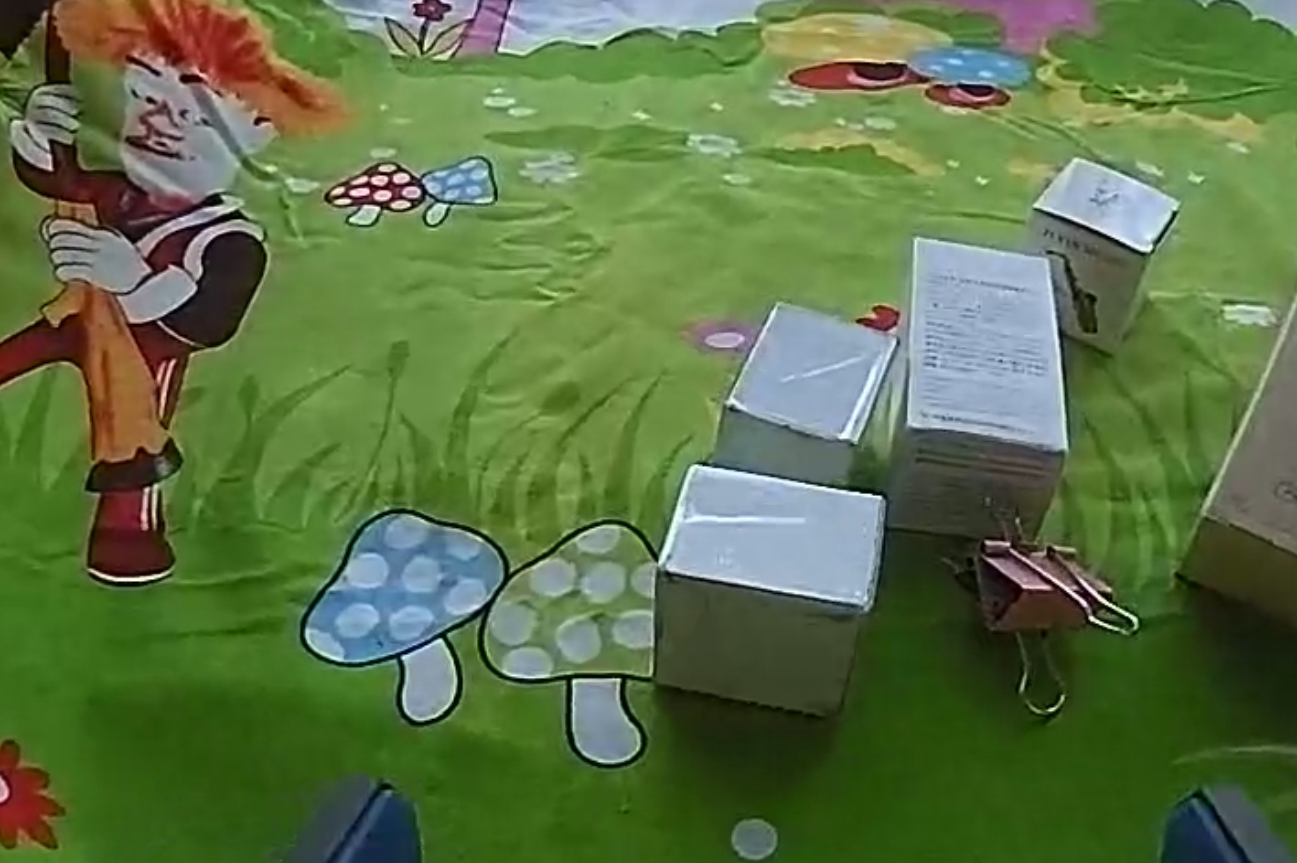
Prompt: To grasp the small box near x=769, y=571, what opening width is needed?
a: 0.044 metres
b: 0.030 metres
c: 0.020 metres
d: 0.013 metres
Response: a

